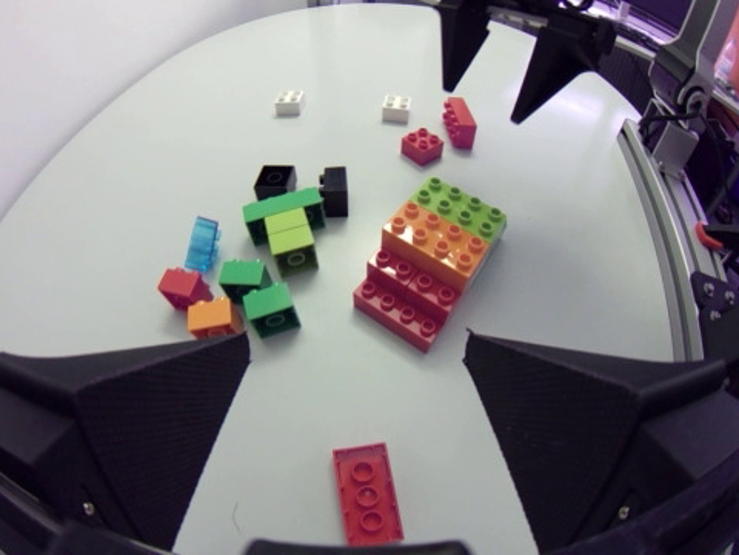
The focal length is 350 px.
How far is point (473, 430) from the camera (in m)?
0.192
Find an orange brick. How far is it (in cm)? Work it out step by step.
Position in the image: (430, 241)
Edge pixels: (391, 219), (476, 269)
Apparent size = sqrt((476 - 391)^2 + (269 - 219)^2) = 99 px
True size ≈ 6.2 cm
Depth = focal length * true size / apparent size = 350 * 6.2 / 99 = 21.9 cm
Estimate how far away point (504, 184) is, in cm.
32.5
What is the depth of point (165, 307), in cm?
25.3
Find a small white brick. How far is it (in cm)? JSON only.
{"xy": [396, 105], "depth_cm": 38.1}
